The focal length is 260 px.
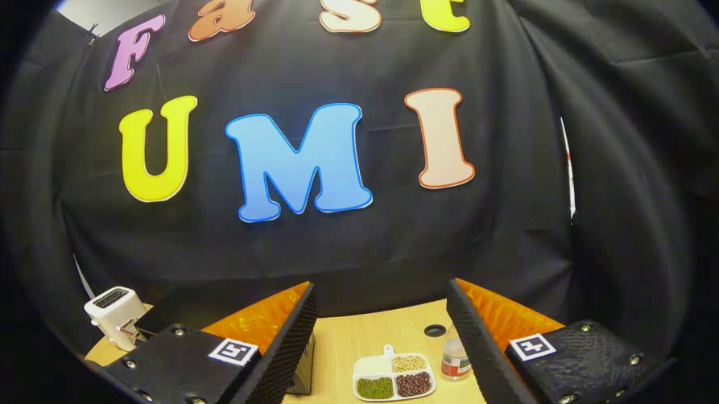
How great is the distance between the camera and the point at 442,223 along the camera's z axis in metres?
0.64

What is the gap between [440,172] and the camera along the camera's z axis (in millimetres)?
625

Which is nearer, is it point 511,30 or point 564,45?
point 564,45

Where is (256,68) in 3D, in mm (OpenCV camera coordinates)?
(-278, -384, 550)

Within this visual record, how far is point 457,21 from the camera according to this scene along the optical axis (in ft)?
1.90

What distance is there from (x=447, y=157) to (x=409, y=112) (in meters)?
0.16

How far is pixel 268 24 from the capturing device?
0.53 meters

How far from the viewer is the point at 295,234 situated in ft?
2.02

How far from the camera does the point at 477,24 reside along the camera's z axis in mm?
582

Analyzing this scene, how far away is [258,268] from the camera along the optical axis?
2.020ft

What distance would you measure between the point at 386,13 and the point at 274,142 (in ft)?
1.80

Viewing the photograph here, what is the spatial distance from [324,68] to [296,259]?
1.813 feet

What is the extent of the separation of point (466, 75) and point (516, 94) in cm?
16.5

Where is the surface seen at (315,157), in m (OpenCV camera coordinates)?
(-0.106, -0.119, 0.597)

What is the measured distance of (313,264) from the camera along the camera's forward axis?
2.060 ft

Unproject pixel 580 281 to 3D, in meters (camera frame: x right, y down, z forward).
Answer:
(0.659, 0.301, 0.531)

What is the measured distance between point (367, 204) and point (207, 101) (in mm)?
523

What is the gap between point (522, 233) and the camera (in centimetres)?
63.4

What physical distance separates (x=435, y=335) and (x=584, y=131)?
2.319 ft
